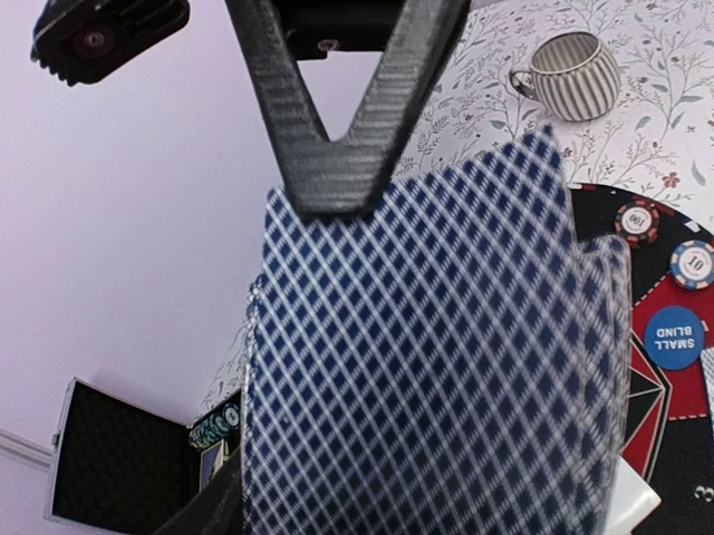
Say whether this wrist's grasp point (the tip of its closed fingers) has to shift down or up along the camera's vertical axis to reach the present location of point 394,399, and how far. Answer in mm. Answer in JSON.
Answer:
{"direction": "up", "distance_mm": 28}

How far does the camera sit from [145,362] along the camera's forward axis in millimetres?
551

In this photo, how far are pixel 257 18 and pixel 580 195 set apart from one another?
34.3 centimetres

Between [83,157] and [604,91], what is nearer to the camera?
[604,91]

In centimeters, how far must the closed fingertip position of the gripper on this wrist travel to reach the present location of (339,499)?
3.3

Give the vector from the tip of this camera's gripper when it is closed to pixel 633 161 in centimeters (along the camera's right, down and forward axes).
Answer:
(26.8, -15.0, 19.6)

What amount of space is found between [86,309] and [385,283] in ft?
1.953

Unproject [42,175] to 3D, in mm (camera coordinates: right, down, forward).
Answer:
(-460, -129, 423)

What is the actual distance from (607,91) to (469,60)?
32.3 centimetres

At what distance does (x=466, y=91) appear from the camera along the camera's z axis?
1.748ft

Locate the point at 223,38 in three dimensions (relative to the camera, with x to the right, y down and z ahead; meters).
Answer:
(-0.226, -0.391, 0.557)

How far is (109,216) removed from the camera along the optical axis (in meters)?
0.496

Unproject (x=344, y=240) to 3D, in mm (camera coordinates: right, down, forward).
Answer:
(-2, -4, 72)

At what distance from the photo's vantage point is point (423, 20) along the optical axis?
0.065m

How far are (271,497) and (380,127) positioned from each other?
7.6 centimetres

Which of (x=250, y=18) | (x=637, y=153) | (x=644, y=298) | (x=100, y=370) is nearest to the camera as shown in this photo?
(x=250, y=18)

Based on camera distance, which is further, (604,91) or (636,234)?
(604,91)

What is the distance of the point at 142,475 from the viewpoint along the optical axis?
1.365 feet

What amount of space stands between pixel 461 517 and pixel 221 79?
2.212 feet

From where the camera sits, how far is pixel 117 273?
51.3 centimetres

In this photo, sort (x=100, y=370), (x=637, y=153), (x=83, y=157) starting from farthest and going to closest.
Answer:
(x=100, y=370) > (x=83, y=157) > (x=637, y=153)

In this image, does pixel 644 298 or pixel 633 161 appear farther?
pixel 633 161

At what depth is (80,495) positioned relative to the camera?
319 millimetres

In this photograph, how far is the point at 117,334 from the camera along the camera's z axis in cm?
51.9

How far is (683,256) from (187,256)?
0.637 meters

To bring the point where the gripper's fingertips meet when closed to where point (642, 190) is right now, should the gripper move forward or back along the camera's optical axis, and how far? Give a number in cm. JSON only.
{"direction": "forward", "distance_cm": 17.9}

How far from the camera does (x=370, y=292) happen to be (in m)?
0.069
